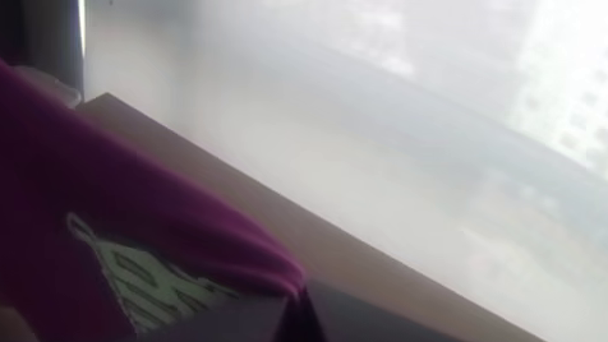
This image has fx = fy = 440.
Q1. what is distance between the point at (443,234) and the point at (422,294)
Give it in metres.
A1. That's roughly 0.181 m.

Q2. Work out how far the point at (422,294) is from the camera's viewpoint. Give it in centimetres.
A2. Maybe 67.8 cm.

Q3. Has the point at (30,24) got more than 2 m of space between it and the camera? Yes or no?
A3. No

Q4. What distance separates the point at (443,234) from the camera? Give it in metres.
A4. Somewhere near 0.821 m.

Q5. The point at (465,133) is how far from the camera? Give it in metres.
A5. Somewhere near 0.705 m.

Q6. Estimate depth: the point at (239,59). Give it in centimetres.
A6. The camera is 91.9 cm from the point at (239,59).

